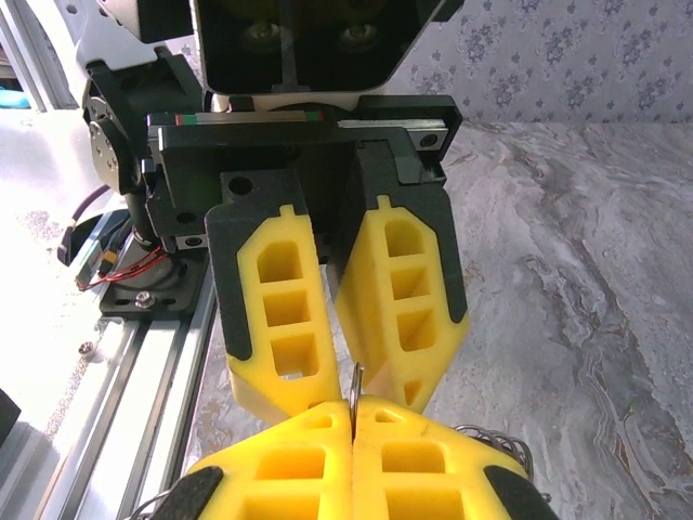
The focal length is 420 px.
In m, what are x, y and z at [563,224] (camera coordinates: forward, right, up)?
(0.427, 0.219, 0.036)

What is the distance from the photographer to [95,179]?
0.463 meters

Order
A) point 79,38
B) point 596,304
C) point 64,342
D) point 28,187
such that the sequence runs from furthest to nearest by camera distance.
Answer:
point 28,187 → point 596,304 → point 64,342 → point 79,38

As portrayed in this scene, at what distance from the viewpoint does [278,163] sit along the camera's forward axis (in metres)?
0.120

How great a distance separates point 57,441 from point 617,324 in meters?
0.395

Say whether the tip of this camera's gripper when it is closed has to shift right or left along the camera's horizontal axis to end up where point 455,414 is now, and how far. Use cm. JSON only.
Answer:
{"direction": "right", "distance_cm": 6.7}

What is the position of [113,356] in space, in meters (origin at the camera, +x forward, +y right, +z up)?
(0.292, -0.164, -0.067)

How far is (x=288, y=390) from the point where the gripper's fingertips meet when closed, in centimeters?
1.7

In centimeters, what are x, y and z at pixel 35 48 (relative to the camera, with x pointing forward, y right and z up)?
(55.0, -41.0, 27.8)

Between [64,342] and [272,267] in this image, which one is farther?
[64,342]

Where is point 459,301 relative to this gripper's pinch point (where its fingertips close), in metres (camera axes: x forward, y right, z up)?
(0.024, 0.030, 0.024)

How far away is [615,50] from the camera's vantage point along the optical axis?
1.979ft

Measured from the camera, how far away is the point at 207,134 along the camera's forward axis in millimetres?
112

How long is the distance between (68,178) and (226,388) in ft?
1.130

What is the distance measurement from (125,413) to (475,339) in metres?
0.243

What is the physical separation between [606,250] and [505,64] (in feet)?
1.131

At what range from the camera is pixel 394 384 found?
107mm

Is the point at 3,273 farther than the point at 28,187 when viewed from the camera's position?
No

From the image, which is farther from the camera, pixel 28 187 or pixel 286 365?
pixel 28 187

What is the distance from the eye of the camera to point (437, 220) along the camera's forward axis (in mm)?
120

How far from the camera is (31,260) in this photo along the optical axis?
0.362 m

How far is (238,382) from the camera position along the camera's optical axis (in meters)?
0.099

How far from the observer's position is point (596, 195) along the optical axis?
1.549ft

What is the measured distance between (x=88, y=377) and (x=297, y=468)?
267mm

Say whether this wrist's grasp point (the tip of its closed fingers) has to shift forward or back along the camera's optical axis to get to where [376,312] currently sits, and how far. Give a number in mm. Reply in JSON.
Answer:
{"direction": "forward", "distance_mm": 21}

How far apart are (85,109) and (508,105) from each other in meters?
0.572

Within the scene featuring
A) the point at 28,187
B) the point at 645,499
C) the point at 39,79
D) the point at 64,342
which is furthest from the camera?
the point at 39,79
